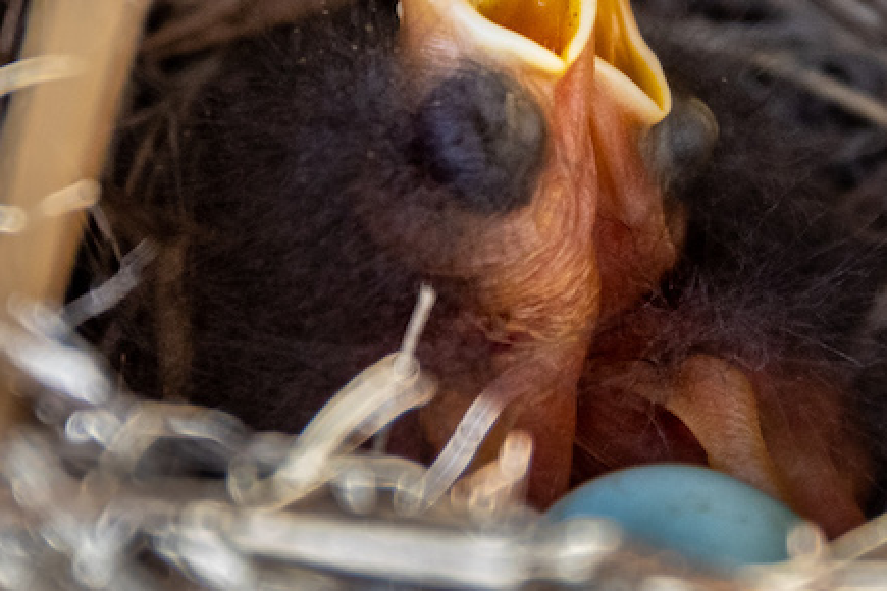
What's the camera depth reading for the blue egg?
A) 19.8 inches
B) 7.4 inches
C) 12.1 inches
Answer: B) 7.4 inches
